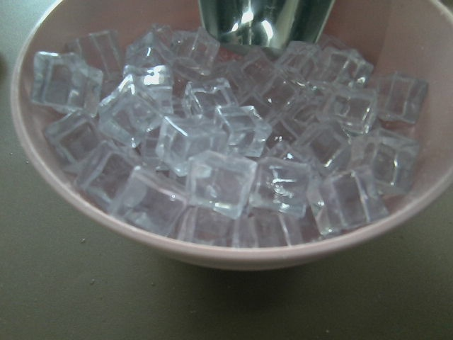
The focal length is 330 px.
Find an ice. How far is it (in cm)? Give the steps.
Position in the image: (227, 162)
Edge pixels: (188, 171), (248, 191)
Size in the image = √((248 - 188)² + (191 - 171)²) = 63 px
Physical size ≈ 2.7 cm
Distance from the camera = focal length × physical size / size in the image = 330 × 2.7 / 63 = 14.1 cm
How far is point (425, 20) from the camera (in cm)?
17.3
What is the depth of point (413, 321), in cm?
17.7
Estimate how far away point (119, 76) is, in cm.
18.4
